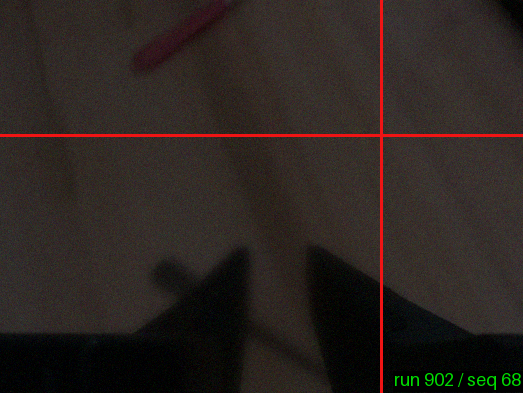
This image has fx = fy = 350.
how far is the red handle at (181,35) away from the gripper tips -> ~242mm
